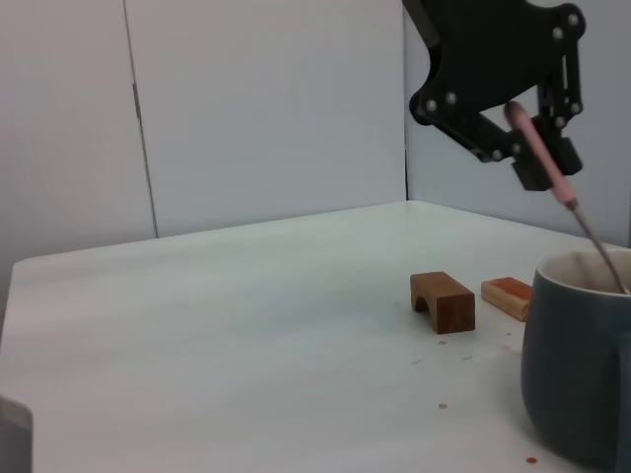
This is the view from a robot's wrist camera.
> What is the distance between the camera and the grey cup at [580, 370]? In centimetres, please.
~27.0cm
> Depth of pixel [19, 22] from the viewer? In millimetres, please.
~725mm
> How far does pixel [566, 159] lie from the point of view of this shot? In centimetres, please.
~32.1cm
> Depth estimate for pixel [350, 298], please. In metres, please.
~0.539m
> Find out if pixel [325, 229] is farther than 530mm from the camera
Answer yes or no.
Yes
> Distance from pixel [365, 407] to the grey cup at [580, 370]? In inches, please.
~5.0in
